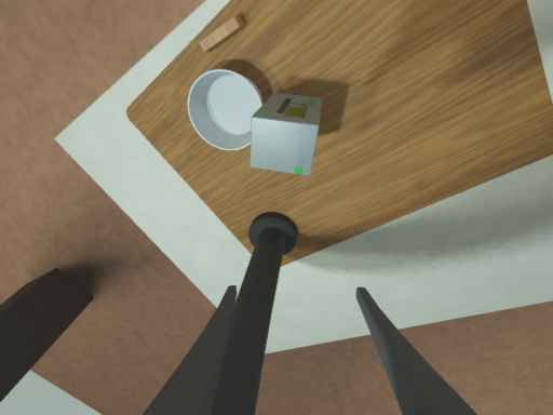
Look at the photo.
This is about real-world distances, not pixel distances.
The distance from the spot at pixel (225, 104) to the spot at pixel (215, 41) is 7.9 cm.
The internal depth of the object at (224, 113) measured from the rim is 4.1 cm.
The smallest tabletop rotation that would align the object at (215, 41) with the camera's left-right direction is 29°.
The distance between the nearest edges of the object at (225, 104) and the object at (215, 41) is 2.6 cm.
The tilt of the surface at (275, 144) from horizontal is 0°.
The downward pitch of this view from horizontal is 57°.
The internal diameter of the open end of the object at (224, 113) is 9.8 cm.
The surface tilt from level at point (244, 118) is 0°.
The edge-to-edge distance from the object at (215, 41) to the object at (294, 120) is 8.3 cm.
